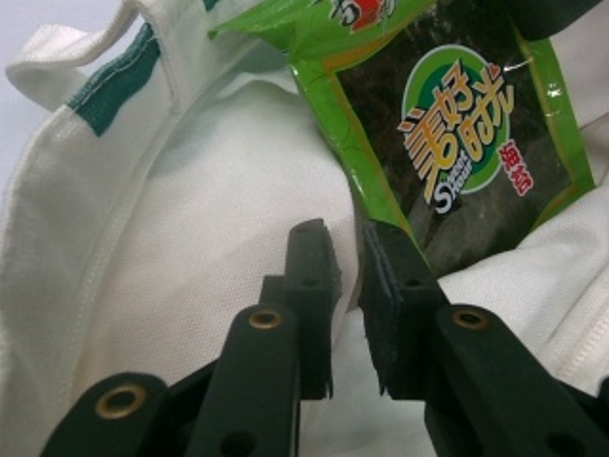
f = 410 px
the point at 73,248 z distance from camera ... 3.9 inches
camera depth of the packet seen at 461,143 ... 5.9 inches
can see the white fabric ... Yep
